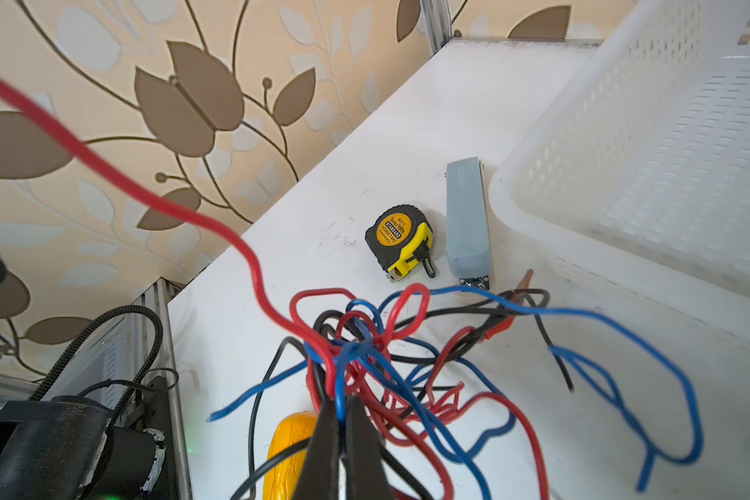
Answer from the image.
Q1. What's the range from the camera to the yellow tape measure?
A1. Somewhere near 12.5 inches.

Q2. What's the grasp width for the yellow tape measure?
A2. roughly 2.8 inches

Q3. depth from camera for the white basket
A3. 10.7 inches.

